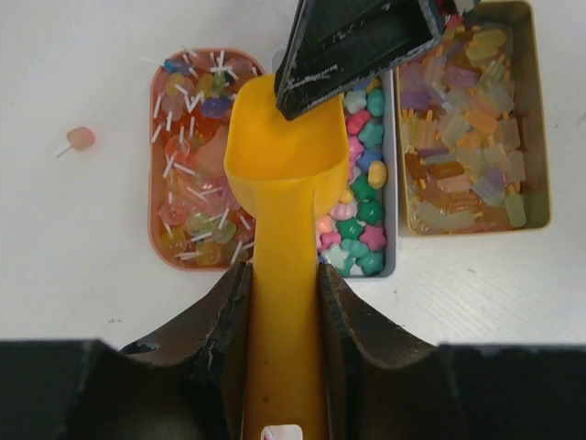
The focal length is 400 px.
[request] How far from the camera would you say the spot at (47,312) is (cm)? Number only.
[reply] 37.5
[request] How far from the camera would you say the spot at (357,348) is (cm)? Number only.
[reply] 7.1
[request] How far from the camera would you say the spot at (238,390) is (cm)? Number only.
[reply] 10.0
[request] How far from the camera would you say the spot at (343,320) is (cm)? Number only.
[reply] 9.0
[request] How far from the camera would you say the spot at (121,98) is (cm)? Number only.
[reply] 38.4
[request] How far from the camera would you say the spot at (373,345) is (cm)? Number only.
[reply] 7.5
